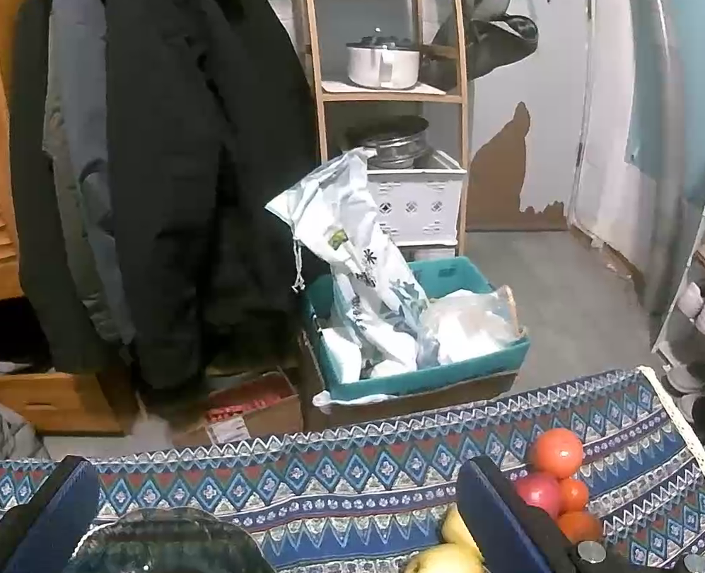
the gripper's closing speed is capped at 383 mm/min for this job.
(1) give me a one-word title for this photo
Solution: clutter
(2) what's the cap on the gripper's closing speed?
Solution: it's capped at 383 mm/min.
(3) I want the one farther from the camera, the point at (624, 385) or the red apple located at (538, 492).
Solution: I'd go with the point at (624, 385).
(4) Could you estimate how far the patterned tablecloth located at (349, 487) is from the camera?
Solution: The camera is 44.3 cm from the patterned tablecloth located at (349, 487).
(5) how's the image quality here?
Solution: a bit soft and grainy
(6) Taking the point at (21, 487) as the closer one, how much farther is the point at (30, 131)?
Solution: It's 9.3 cm deeper.
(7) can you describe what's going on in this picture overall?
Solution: it's a cluttered indoor space seen over a table with a blue patterned cloth, with some red and yellow produce and a clear glass-looking dish on it. behind the table there are dark coats hanging on the left, a teal bin full of bags in the middle, and a shelf holding a white pot. two dark gripper fingers poke in from the bottom.
